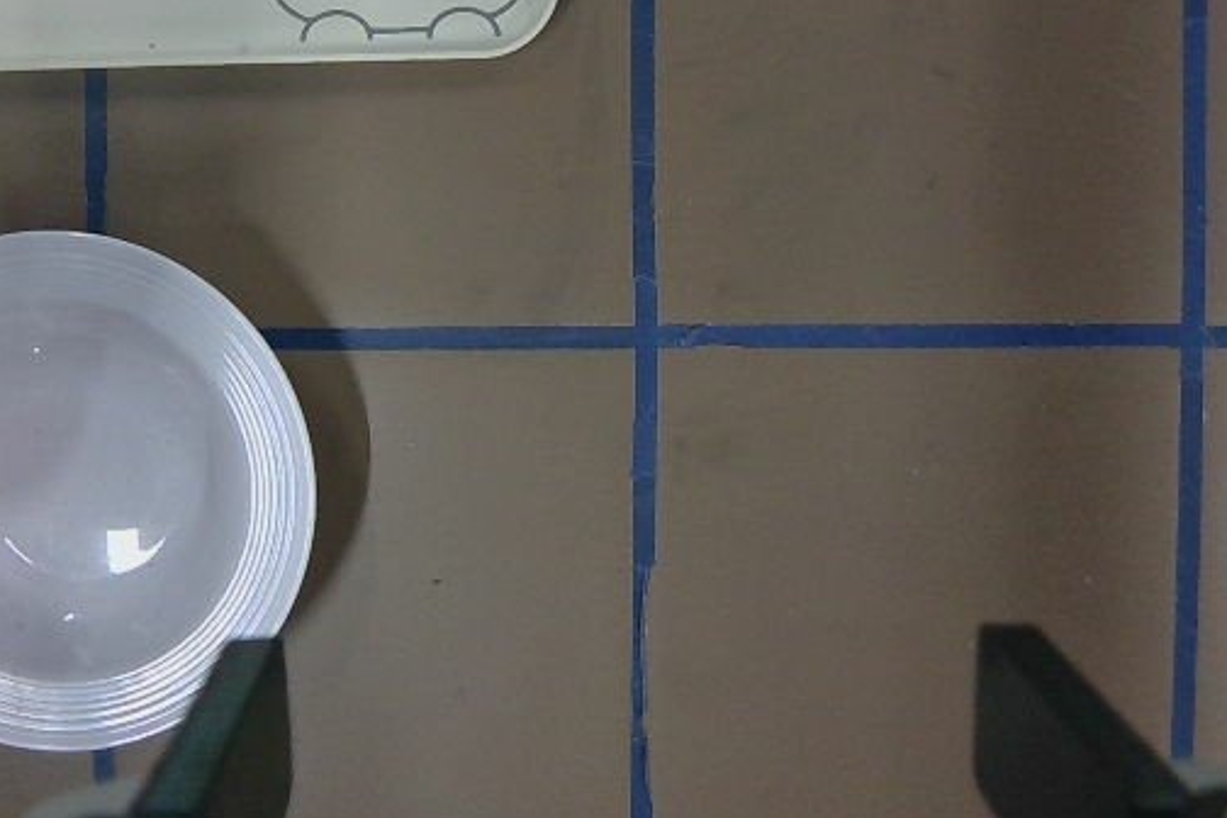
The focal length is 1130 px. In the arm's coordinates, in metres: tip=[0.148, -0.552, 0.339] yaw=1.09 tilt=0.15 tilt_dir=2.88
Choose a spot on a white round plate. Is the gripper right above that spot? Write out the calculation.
White round plate: pixel (93, 419)
Spot straight below the gripper: (597, 403)
Error right in the image ≈ -0.223 m
Error up in the image ≈ -0.002 m
Image right, in the arm's axes = (cos(yaw), sin(yaw)) = (cos(1.09), sin(1.09)) = (0.462, 0.887)
Image up, in the arm's axes = (-sin(yaw), cos(yaw)) = (-0.887, 0.462)
Move = error right * image right + error up * image up = -0.223 * (0.462, 0.887) + (-0.002) * (-0.887, 0.462) = (-0.101, -0.199) m
Target = tip + move = (0.148, -0.552) + (-0.101, -0.199) = (0.047, -0.751) m
Distance to move = sqrt((-0.101)^2 + (-0.199)^2) = 0.223 m
Lined up (within 0.02 m)? 0.223 >= 0.02, so no
